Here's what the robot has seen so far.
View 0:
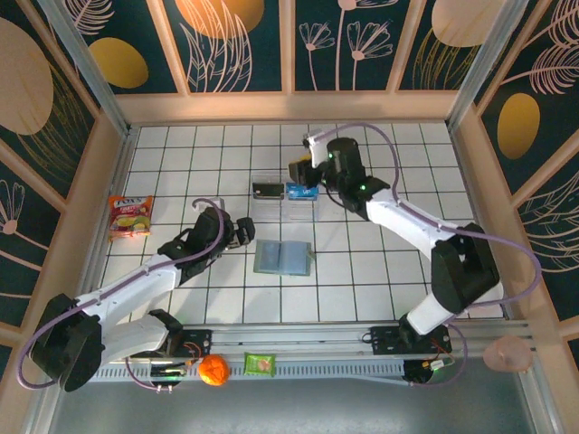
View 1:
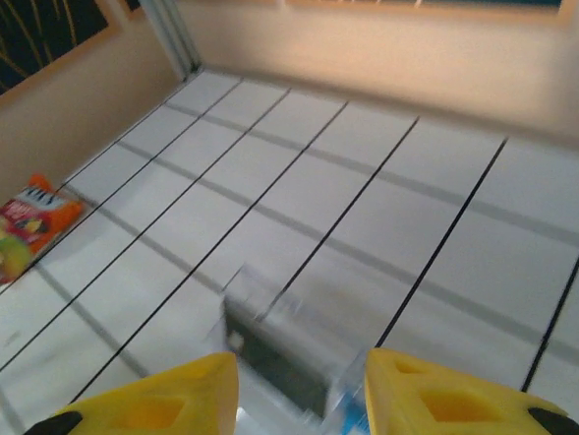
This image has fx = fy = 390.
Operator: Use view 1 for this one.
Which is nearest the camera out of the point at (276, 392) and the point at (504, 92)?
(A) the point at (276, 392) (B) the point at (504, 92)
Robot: A
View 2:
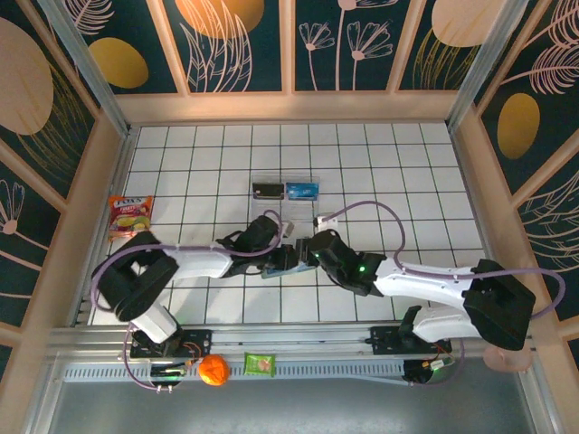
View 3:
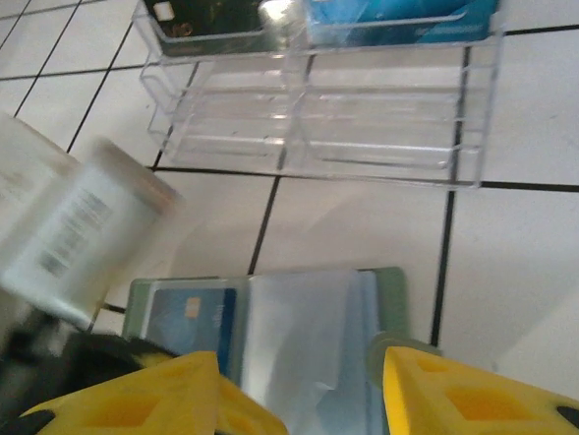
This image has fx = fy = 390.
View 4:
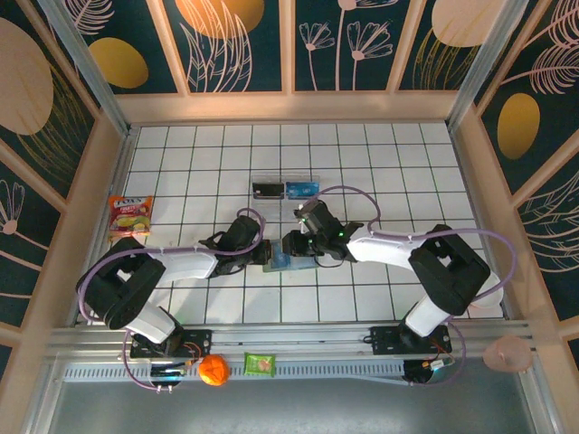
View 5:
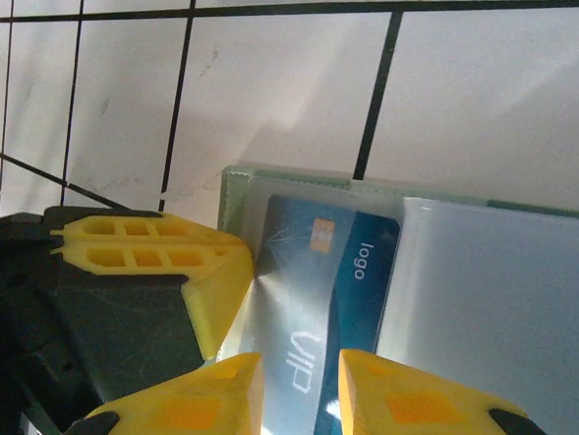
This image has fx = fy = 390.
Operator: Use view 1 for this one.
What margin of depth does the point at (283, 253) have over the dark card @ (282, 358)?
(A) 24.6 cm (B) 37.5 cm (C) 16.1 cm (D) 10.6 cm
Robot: C
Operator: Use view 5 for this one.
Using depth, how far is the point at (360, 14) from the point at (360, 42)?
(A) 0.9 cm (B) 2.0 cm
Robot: A
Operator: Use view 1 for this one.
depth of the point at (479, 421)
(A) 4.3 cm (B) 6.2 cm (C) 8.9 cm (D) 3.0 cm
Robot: B
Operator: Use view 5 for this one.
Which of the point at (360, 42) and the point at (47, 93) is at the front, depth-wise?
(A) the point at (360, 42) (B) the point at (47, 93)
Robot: A
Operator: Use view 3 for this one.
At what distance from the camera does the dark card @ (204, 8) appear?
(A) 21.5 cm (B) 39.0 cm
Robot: A
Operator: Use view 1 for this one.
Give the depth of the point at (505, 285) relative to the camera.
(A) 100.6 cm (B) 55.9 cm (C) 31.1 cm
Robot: C
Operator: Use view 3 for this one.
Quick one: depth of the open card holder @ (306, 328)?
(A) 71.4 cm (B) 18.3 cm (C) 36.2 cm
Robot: B
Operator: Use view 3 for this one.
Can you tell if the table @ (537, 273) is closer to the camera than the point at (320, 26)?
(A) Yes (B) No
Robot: A
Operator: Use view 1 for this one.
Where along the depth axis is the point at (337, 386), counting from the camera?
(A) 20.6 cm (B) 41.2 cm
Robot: A
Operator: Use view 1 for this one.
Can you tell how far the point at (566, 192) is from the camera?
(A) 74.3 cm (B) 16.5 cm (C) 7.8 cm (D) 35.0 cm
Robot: D
